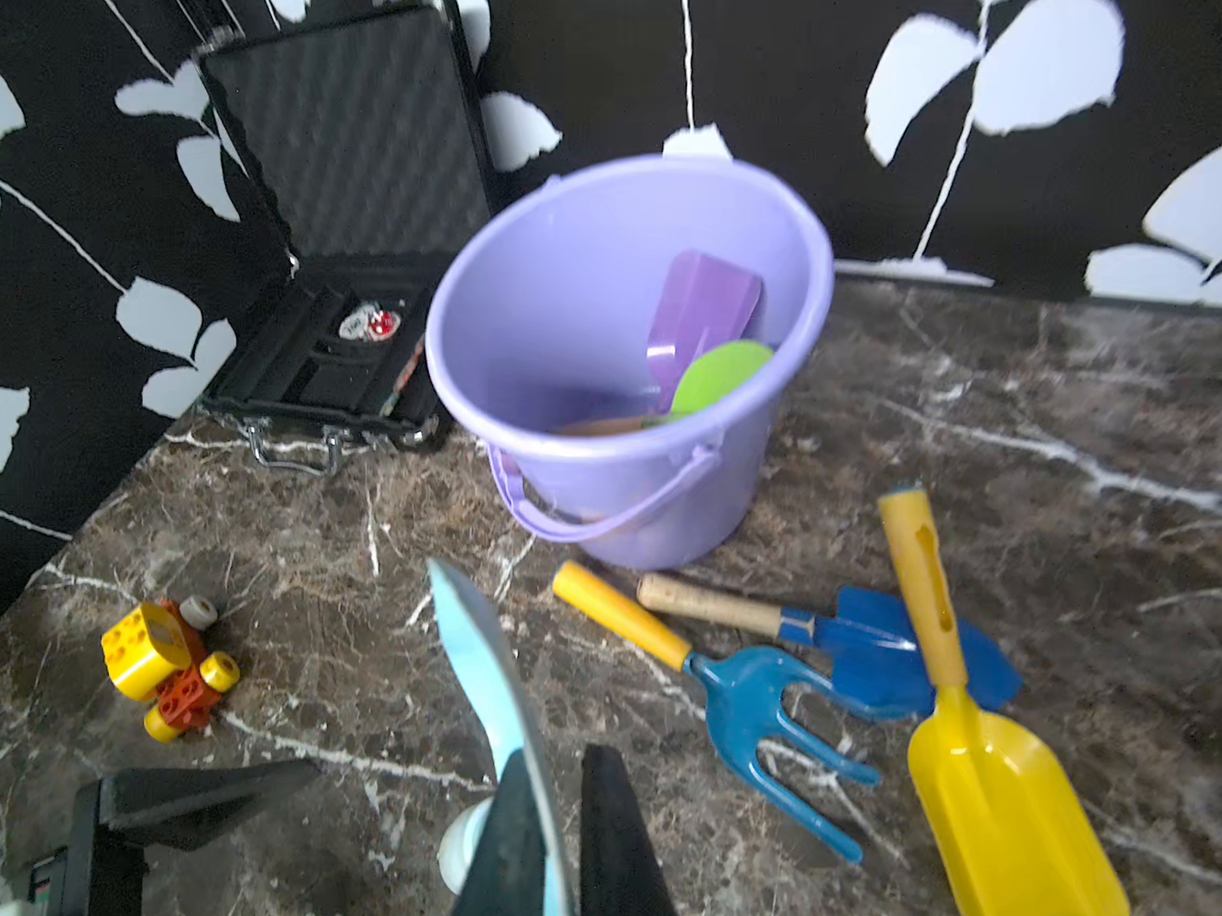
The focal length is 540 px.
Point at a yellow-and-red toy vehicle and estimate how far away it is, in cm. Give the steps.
Pixel: (162, 669)
Edge pixels: (145, 602), (197, 729)
Apparent span = sqrt((197 - 145)^2 + (729 - 602)^2) = 137 px
Actual span: about 9.8 cm
Distance from the camera = focal length * actual span / apparent span = 540 * 9.8 / 137 = 38.6 cm
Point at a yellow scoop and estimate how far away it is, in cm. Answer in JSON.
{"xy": [1030, 871], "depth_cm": 25.1}
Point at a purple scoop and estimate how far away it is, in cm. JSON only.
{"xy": [710, 293], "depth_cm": 34.4}
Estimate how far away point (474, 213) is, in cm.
54.1
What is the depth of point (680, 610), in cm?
34.9
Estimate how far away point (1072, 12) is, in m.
0.32
